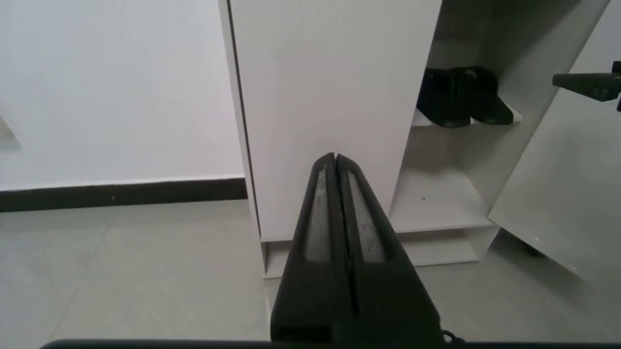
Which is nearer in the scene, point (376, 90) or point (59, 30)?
point (376, 90)

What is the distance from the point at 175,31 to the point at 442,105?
490 mm

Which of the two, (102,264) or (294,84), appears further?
(102,264)

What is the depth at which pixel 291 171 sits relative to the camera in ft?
1.541

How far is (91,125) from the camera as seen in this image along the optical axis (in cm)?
65.4

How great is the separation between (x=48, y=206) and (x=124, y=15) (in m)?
0.504

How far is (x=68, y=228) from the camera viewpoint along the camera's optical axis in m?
0.732

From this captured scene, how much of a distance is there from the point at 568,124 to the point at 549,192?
0.369 feet

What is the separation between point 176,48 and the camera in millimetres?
582

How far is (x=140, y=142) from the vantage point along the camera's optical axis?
0.689m

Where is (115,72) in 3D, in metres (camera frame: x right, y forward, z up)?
(-0.362, 0.597, 0.202)

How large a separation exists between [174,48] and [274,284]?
0.495 m

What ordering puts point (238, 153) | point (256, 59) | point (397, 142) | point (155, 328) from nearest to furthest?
1. point (256, 59)
2. point (397, 142)
3. point (155, 328)
4. point (238, 153)

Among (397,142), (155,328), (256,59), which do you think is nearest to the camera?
(256,59)

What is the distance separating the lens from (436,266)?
69.3 cm

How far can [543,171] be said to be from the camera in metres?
0.497

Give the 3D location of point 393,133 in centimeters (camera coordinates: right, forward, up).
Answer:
(12.3, 45.0, 6.5)

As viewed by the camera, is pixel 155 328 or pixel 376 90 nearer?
pixel 376 90

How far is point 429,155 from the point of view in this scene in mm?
747

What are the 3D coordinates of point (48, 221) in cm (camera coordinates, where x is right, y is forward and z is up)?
(-61.2, 74.4, -10.2)

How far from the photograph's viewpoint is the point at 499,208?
0.593 metres

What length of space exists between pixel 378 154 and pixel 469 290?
15.59 inches

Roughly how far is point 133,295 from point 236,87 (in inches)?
19.58
